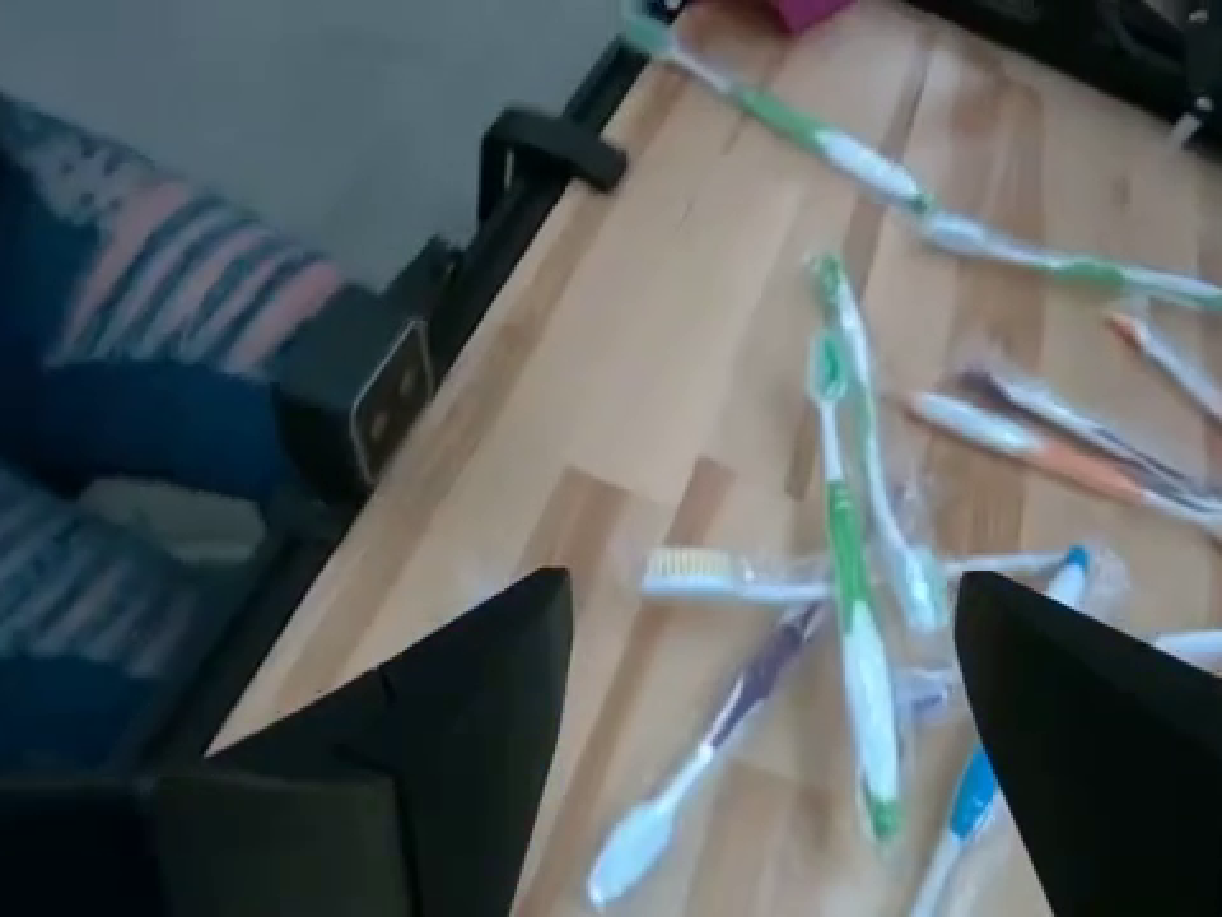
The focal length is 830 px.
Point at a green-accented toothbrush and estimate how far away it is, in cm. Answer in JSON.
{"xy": [866, 671], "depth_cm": 25.9}
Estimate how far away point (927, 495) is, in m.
0.333
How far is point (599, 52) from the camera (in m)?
0.426
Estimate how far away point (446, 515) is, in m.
0.278
